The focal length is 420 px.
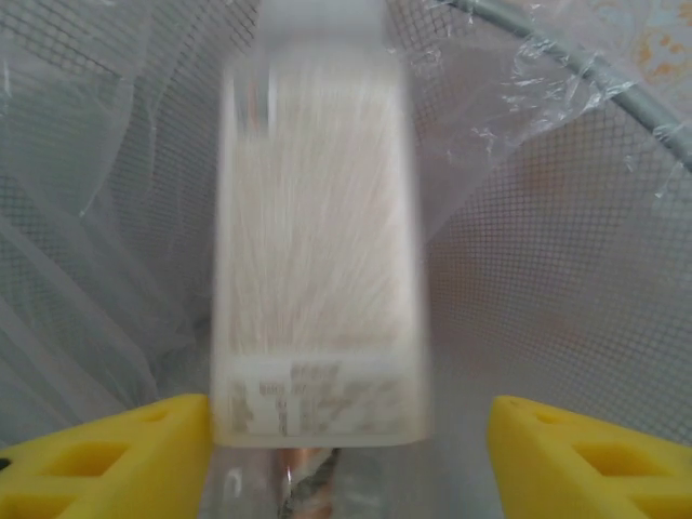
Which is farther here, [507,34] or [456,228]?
[456,228]

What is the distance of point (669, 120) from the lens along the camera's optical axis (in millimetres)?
138

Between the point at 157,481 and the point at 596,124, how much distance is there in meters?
0.17

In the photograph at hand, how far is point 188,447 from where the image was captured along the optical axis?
8.0cm

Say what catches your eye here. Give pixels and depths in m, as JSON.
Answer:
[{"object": "white-labelled bottle", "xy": [319, 292], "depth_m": 0.089}]

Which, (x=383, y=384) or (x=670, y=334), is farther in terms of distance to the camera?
(x=670, y=334)

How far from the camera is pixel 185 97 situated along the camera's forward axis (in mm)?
158

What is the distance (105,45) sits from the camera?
0.13m

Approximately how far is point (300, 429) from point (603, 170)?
0.14 m

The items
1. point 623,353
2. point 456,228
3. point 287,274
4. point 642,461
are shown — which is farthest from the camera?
point 456,228

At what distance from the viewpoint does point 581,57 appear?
0.469 ft

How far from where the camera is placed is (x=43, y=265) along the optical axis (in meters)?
0.14

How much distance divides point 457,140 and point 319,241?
0.380 ft

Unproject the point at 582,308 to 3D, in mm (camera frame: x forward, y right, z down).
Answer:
(184, 102, 23)

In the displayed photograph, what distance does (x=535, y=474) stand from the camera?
0.07 m

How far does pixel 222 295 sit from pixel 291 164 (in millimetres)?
32

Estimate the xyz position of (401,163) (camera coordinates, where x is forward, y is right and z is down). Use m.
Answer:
(0.097, 0.012, -0.021)

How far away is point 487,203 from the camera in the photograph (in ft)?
0.65
